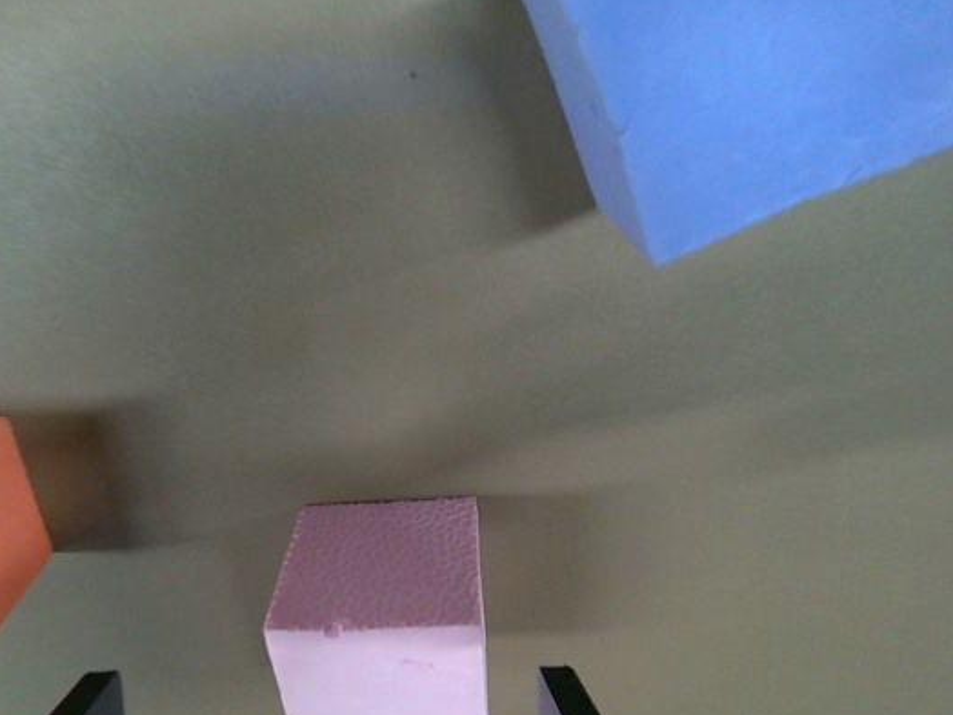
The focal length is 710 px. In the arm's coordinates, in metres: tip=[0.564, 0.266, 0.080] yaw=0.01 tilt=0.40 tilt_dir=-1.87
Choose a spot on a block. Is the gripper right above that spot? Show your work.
Block: pixel (377, 610)
Where the gripper would land: (350, 598)
Error right in the image ≈ 0.008 m
Error up in the image ≈ -0.003 m
Image right, in the arm's axes = (cos(yaw), sin(yaw)) = (cos(0.01), sin(0.01)) = (1.000, 0.010)
Image up, in the arm's axes = (-sin(yaw), cos(yaw)) = (-0.010, 1.000)
Move = error right × image right + error up × image up = 0.008 × (1.000, 0.010) + (-0.003) × (-0.010, 1.000) = (0.008, -0.003) m
New position = tip + move = (0.564, 0.266) + (0.008, -0.003) = (0.572, 0.263) m
Length of the move = √(0.008² + (-0.003)²) = 0.009 m
Lined up (within 0.02 m)? 0.009 < 0.02, so yes
